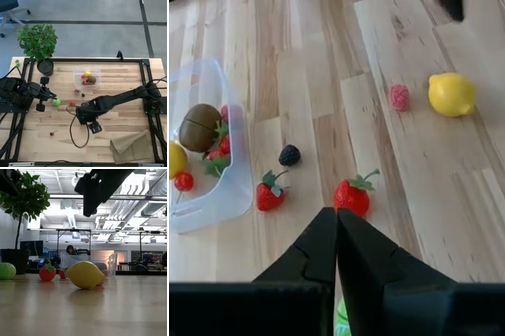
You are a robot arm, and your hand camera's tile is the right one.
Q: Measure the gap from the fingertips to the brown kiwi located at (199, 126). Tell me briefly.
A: 32.4 cm, roughly.
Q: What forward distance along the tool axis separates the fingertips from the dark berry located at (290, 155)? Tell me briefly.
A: Approximately 23.8 cm.
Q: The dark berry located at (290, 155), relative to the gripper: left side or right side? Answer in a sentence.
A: I'd say left.
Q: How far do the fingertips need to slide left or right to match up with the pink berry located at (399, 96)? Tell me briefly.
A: Probably 8.6 cm to the right.
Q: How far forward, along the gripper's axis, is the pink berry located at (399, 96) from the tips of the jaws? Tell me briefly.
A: 25.3 cm or so.
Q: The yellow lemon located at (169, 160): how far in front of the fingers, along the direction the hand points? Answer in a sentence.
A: It's 26.6 cm.
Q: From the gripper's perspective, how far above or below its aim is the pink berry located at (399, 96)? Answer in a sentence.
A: Jog 1.8 cm up.
